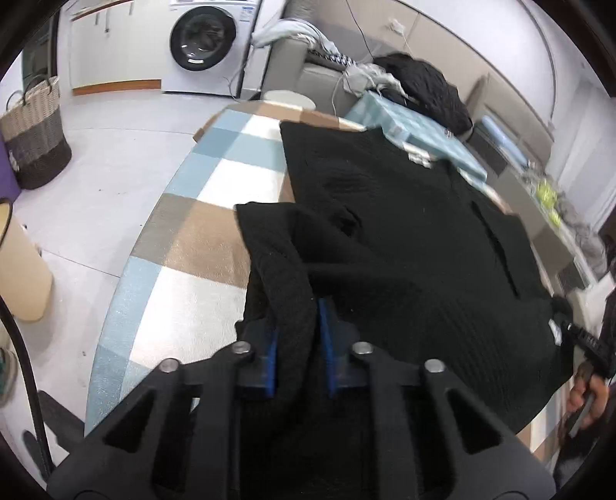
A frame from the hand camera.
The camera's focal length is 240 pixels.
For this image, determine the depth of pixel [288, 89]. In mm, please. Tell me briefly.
Maybe 1256 millimeters.

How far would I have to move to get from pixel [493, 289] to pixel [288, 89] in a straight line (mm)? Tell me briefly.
Estimated: 1490 millimeters.

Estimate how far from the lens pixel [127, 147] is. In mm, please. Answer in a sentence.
The camera is 912 millimeters from pixel [127, 147].

